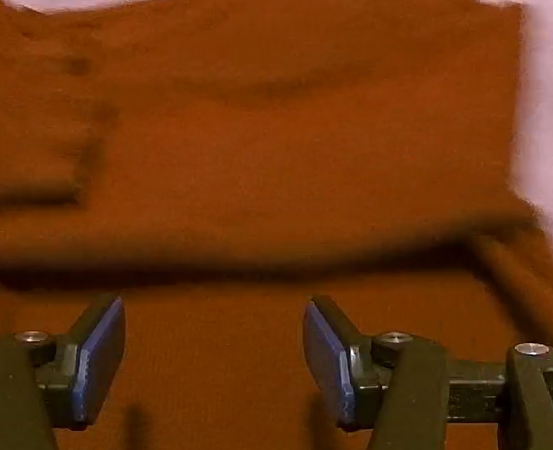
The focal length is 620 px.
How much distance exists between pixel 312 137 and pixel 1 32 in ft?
0.76

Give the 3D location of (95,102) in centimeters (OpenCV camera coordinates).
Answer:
(-9.1, -6.1, 29.8)

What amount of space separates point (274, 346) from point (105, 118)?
152mm

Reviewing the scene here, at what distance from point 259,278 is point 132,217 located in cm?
5.5

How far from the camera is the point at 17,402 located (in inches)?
2.93

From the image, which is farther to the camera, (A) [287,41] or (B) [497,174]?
(A) [287,41]

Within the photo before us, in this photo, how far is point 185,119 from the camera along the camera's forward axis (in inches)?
11.16

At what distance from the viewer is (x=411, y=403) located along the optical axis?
79 millimetres

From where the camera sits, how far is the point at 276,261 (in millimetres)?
218

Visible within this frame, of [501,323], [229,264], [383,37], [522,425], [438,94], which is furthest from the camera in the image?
[383,37]

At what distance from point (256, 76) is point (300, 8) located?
0.07m

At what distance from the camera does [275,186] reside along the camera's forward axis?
241 millimetres

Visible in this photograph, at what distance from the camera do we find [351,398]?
0.10 m

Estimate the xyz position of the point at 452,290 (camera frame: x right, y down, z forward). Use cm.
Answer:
(6.1, 2.3, 20.9)

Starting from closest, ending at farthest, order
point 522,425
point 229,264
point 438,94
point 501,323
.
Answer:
point 522,425 → point 501,323 → point 229,264 → point 438,94

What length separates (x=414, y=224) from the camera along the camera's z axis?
0.22 metres

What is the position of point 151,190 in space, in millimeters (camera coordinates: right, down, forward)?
(-50, -14, 245)

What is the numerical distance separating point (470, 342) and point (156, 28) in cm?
25.0

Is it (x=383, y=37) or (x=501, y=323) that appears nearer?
(x=501, y=323)

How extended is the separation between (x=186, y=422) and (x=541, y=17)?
285 mm

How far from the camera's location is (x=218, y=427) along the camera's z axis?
18.5cm

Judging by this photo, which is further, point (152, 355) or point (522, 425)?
point (152, 355)

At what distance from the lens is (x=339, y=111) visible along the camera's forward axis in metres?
0.28
